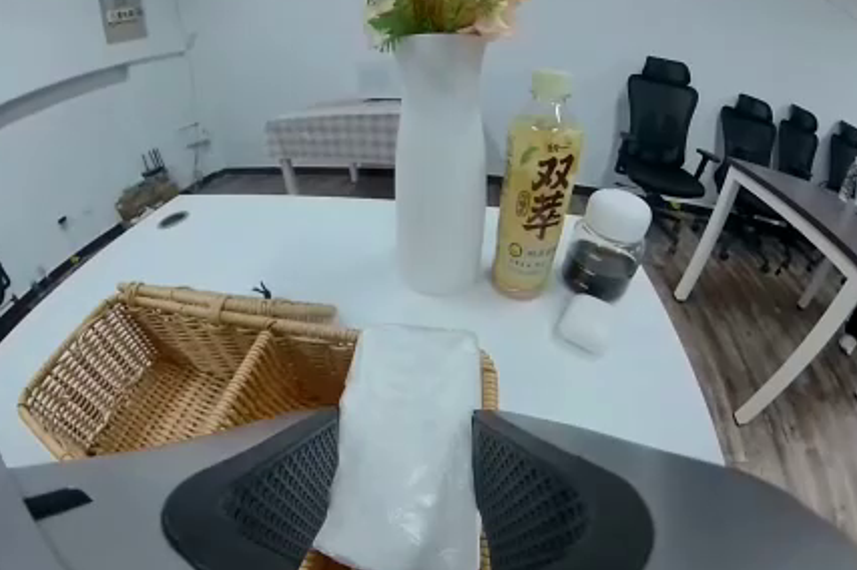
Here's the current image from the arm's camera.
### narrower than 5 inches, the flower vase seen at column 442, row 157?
Yes.

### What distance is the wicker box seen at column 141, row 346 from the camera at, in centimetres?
Roughly 22.5 centimetres.

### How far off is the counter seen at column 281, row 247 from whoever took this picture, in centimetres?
Approximately 40.6 centimetres.

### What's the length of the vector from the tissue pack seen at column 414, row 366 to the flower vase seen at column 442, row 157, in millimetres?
Just about 179 millimetres.

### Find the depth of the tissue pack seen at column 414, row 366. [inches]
4.7 inches.

